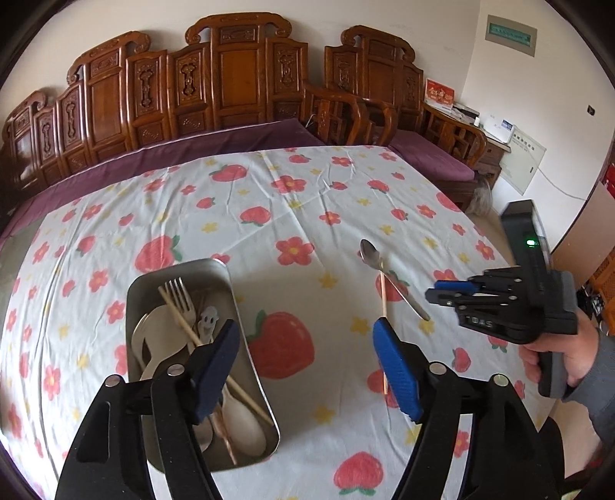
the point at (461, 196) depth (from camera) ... 1.024 m
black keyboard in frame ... false
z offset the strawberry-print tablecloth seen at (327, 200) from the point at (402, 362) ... 0.342 m
